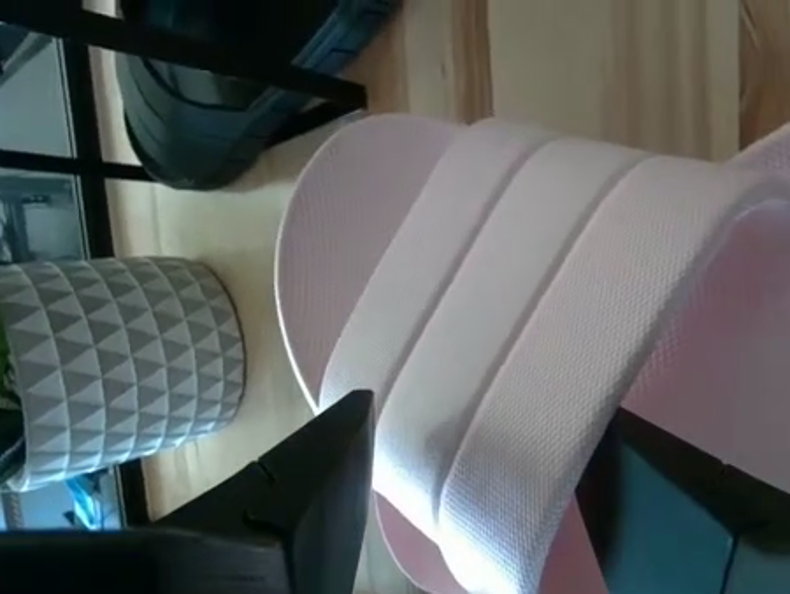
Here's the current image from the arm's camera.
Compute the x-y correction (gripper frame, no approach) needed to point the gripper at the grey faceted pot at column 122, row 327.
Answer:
left 178 millimetres, then down 53 millimetres
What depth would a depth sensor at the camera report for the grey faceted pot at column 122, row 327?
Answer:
308 millimetres
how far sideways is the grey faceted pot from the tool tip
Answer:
left 178 millimetres
